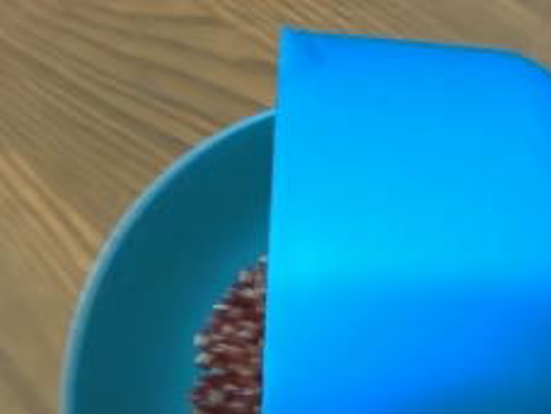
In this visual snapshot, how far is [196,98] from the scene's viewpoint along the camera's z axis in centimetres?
38.9

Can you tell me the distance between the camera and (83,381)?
246 millimetres

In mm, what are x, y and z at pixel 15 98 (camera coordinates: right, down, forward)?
(-141, -58, 434)

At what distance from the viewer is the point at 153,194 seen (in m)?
0.251

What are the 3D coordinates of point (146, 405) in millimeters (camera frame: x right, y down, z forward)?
(-44, 69, 266)

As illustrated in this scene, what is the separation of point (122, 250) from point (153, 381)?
0.165ft

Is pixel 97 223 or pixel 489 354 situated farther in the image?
pixel 97 223

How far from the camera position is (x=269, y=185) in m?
0.270

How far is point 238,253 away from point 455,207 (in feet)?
0.623

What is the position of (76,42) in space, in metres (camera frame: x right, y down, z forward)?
(-0.107, -0.087, 0.432)

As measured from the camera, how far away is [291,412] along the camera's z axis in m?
0.093

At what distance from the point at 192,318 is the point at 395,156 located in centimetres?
19.2

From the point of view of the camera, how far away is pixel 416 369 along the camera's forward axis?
0.094m

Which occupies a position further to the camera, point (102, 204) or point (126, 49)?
point (126, 49)

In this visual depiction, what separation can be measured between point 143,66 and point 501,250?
33.4 cm

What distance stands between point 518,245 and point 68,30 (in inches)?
15.00

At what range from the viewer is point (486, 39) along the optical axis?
13.56 inches

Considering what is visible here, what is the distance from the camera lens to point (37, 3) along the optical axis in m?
0.453

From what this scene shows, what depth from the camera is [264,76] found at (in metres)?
0.379

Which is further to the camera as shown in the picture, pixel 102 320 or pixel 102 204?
pixel 102 204

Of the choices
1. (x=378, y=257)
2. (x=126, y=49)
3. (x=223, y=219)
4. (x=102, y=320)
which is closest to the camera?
(x=378, y=257)

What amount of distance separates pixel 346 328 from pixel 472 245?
0.062 ft

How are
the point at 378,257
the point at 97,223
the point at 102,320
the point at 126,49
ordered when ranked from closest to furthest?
the point at 378,257 → the point at 102,320 → the point at 97,223 → the point at 126,49
